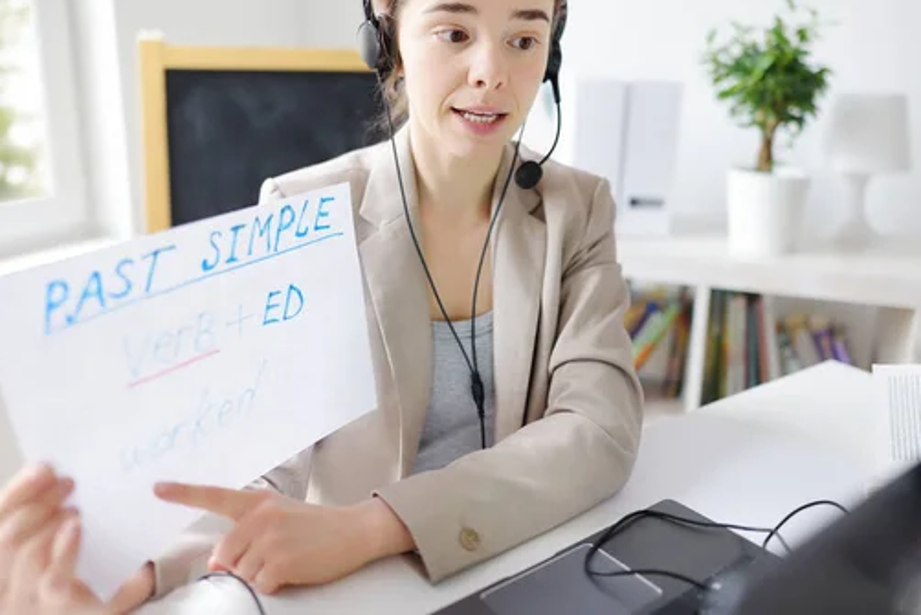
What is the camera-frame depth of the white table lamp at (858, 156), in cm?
148.6
